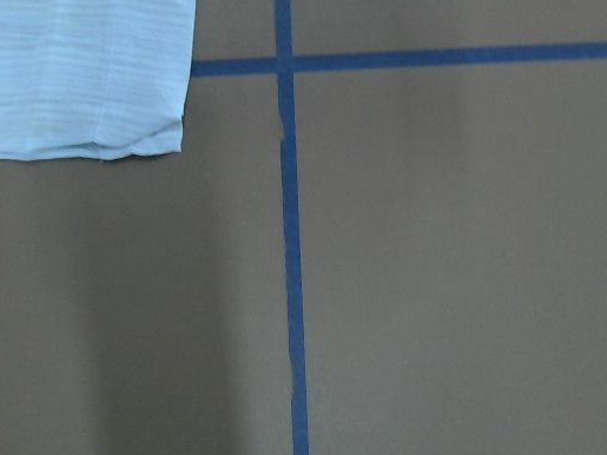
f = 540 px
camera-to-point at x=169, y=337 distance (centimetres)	34
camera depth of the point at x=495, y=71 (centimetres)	33
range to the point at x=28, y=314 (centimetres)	34
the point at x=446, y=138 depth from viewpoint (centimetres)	33
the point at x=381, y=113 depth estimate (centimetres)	33
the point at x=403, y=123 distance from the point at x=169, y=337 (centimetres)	20
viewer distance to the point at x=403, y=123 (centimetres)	33
